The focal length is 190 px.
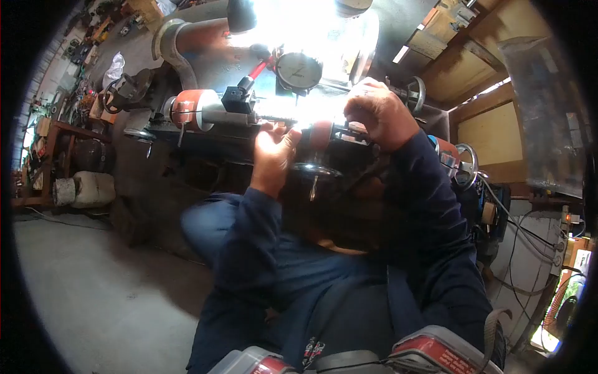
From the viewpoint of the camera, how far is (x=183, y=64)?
0.341m

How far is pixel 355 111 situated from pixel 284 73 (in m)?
0.115

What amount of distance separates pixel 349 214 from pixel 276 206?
0.467 meters

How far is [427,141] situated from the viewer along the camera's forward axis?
0.240 meters

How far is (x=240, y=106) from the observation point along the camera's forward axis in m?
0.263

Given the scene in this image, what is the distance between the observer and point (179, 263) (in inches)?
33.79

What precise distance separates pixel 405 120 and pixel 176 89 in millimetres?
631

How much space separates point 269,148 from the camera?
30.5cm

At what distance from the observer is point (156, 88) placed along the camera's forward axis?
0.399 metres

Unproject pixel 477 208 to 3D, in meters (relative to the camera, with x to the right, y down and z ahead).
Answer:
(0.662, 0.065, 0.510)

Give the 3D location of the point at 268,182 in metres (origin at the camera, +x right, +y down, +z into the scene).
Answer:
(-0.060, -0.014, 0.315)

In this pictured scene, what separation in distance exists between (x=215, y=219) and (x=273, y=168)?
0.570 ft

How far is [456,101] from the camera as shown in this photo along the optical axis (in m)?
0.910

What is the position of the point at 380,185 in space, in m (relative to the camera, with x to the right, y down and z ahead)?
(0.303, -0.022, 0.731)

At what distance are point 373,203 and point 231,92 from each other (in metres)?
0.623

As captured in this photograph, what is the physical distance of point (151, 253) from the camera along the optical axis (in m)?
0.865

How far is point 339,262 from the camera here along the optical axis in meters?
0.414
